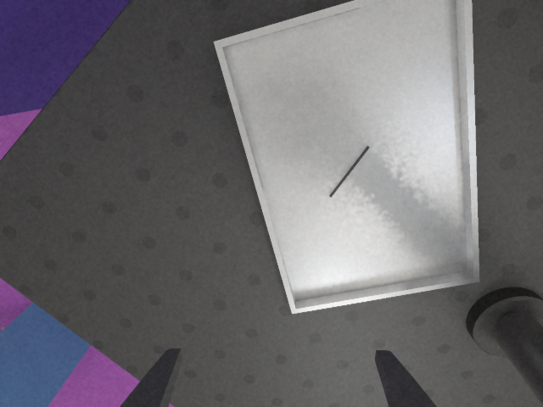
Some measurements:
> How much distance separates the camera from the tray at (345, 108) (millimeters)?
316 mm
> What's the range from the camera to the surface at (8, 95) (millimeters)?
562 mm
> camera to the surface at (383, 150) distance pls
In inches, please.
13.0 in
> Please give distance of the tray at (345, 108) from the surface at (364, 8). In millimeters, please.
83 mm
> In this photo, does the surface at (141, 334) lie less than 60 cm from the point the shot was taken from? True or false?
true
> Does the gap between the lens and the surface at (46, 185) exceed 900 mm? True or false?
false
